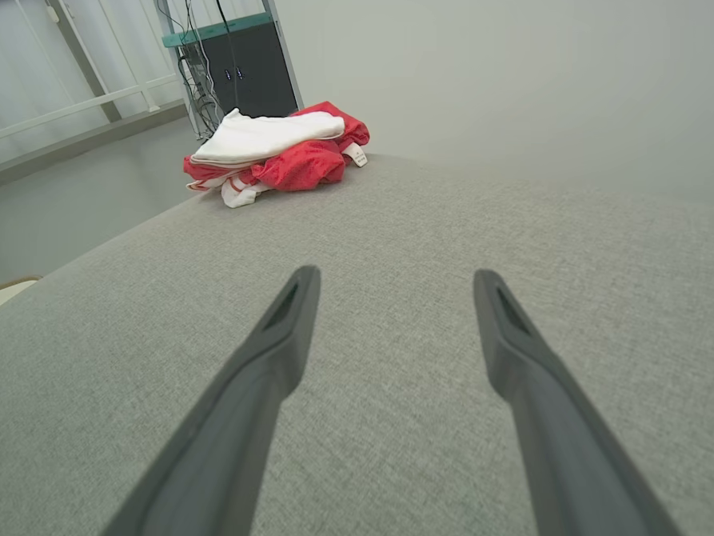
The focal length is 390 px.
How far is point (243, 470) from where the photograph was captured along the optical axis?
0.064 metres

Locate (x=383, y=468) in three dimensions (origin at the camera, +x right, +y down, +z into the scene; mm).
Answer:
(11, 84, 165)

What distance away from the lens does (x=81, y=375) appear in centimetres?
27.4

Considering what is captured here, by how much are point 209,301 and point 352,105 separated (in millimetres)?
737

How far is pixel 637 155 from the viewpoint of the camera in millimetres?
516

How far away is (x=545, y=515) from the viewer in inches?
2.34

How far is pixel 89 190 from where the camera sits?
7.145ft

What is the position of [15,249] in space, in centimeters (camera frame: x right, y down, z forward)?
(-164.2, -9.2, 200.5)

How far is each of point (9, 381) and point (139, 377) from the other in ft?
0.397

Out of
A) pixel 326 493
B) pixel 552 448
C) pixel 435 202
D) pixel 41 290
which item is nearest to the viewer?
pixel 552 448

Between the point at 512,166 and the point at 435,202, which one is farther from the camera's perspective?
the point at 512,166

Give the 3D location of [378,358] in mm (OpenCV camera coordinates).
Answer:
(12, 48, 210)

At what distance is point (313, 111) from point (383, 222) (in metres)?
0.219

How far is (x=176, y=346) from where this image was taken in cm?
26.7

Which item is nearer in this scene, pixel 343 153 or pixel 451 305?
pixel 451 305

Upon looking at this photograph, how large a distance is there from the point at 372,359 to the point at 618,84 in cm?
54.3

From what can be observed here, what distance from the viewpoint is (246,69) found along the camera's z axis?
1990 mm

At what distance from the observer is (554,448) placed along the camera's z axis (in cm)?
6.1

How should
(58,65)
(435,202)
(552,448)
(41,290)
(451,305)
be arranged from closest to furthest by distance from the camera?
(552,448)
(451,305)
(435,202)
(41,290)
(58,65)

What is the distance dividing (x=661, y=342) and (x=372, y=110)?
31.79 inches

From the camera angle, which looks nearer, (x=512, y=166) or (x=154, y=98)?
(x=512, y=166)

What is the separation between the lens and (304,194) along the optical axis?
422 mm

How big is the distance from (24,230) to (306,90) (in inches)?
73.87
